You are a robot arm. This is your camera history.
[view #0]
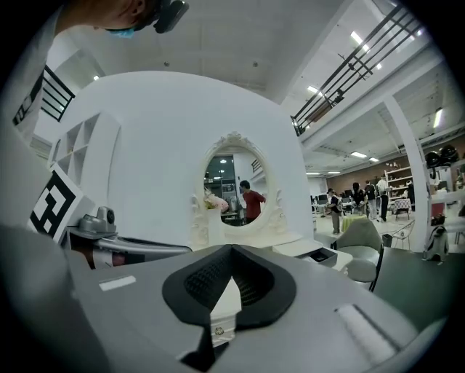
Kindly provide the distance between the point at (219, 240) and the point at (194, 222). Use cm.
about 20.2 cm

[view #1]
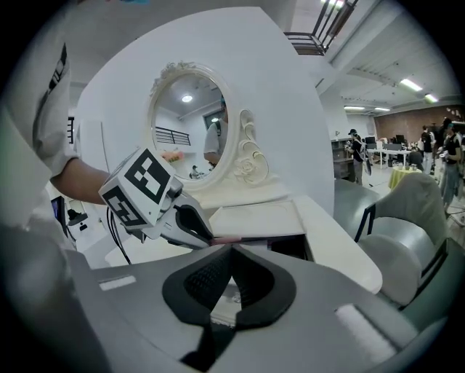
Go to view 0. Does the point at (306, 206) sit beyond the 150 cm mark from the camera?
no

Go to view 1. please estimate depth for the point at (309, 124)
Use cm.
about 38.5 cm

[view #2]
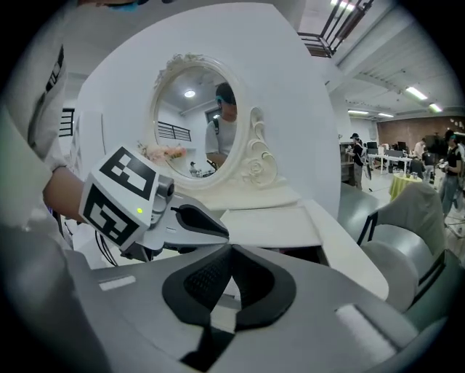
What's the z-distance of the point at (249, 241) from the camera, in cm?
about 21.7 cm

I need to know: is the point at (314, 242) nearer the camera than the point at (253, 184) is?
yes

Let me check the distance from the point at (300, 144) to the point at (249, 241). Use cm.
about 41.8 cm

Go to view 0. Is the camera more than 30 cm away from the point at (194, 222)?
yes

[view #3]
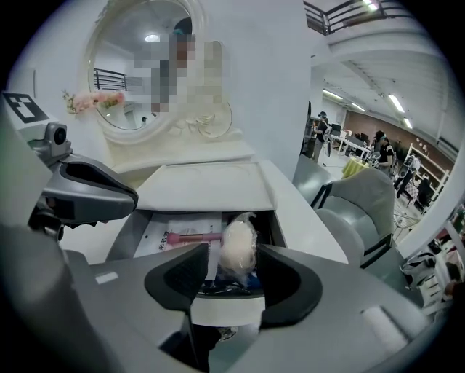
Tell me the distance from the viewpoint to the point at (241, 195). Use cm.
about 16.8 cm

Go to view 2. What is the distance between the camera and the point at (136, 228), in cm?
about 7.1 cm

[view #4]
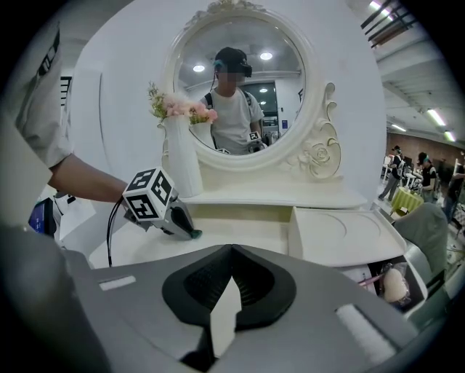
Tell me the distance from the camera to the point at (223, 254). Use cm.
about 9.0 cm

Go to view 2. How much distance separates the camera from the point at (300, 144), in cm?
about 39.4 cm

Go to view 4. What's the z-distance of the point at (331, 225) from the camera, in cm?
about 17.4 cm

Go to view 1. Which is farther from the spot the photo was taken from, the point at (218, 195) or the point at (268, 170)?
the point at (218, 195)

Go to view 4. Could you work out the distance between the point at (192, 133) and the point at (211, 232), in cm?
about 34.4 cm

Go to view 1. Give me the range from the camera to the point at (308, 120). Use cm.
about 38.1 cm

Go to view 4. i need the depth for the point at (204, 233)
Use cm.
about 30.6 cm

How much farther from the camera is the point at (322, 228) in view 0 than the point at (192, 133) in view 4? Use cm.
262.8 cm

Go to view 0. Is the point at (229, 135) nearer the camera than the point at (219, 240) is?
no

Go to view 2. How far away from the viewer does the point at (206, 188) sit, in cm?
about 50.0 cm

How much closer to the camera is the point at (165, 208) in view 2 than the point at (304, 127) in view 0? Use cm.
269.5 cm

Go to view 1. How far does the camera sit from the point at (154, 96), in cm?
about 43.3 cm

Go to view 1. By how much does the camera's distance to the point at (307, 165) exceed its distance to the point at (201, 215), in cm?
about 21.7 cm

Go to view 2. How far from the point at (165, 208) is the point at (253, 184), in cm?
about 37.7 cm

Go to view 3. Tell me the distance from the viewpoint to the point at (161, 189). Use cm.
about 18.6 cm

